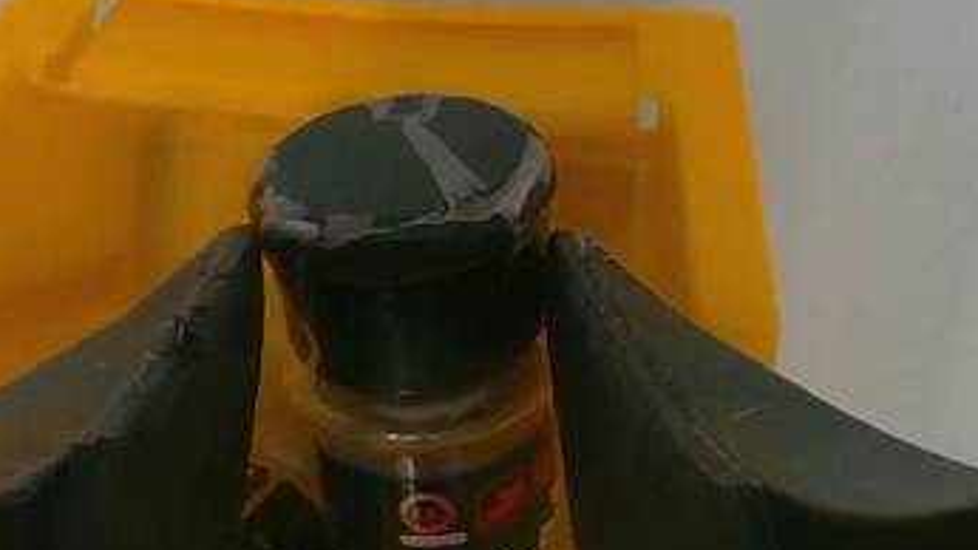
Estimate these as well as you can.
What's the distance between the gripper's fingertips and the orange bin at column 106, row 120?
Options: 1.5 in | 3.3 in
3.3 in
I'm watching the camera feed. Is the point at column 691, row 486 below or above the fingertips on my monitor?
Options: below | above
below
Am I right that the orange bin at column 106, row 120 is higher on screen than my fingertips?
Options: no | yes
yes
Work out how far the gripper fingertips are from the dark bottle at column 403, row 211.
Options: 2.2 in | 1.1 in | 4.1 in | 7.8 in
1.1 in
